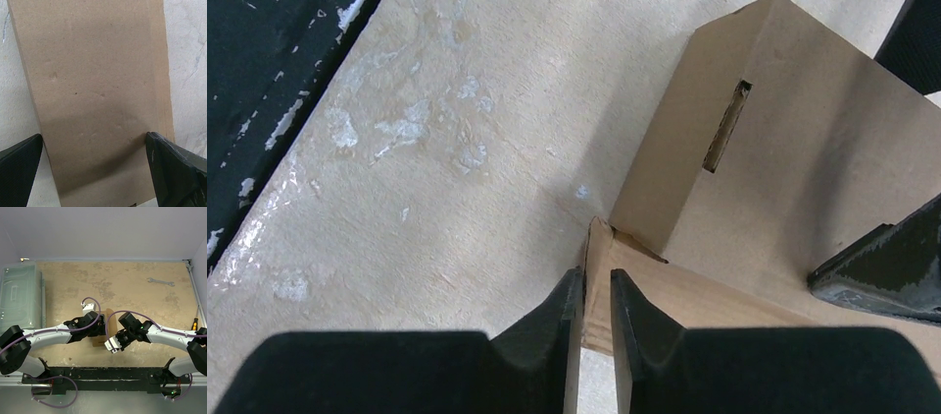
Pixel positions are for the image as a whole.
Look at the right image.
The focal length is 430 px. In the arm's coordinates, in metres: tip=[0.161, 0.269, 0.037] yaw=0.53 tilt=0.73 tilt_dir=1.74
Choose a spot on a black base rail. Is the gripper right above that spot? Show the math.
Black base rail: pixel (259, 47)
Going straight down, the gripper lands at: (577, 245)
Error right in the image ≈ -0.105 m
Error up in the image ≈ 0.073 m
Image right, in the arm's axes = (cos(yaw), sin(yaw)) = (cos(0.53), sin(0.53)) = (0.863, 0.506)
Image up, in the arm's axes = (-sin(yaw), cos(yaw)) = (-0.506, 0.863)
Move = error right × image right + error up × image up = -0.105 × (0.863, 0.506) + 0.073 × (-0.506, 0.863) = (-0.128, 0.010) m
Target = tip + move = (0.161, 0.269) + (-0.128, 0.010) = (0.033, 0.279) m
Distance to move = √((-0.128)² + 0.010²) = 0.128 m
Lined up (within 0.02 m)? 0.128 ≥ 0.02, so no
